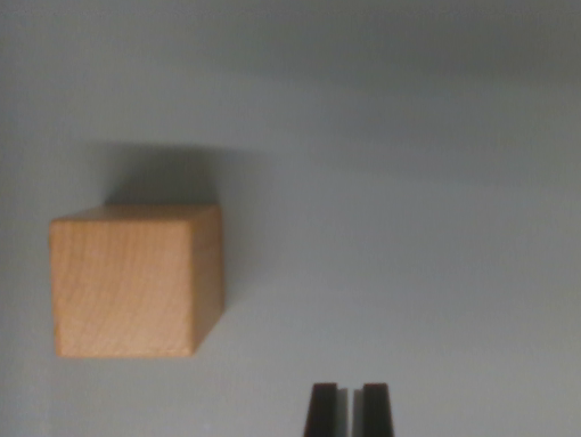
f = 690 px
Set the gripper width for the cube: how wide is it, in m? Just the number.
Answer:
0.058
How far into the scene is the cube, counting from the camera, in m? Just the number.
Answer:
0.224
